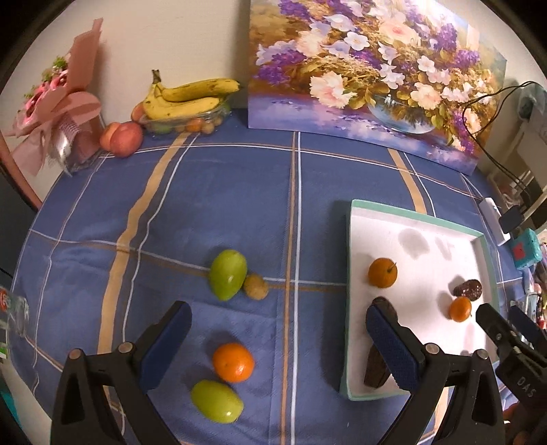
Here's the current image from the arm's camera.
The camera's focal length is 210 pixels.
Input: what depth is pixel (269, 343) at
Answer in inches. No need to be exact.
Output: Measured from the camera, pixel (269, 343) is 8 in away.
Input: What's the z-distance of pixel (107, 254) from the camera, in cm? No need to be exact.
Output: The distance between the lens and pixel (107, 254) is 22 cm.
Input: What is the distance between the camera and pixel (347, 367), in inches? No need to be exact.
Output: From the viewpoint of this photo, pixel (347, 367) is 6 in away.
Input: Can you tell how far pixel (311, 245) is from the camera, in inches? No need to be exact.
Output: From the viewpoint of this photo, pixel (311, 245) is 10 in away.
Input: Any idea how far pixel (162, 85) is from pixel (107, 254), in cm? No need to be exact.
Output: The distance from pixel (162, 85) to pixel (107, 254) is 38 cm.
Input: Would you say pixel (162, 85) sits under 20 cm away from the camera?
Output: Nope
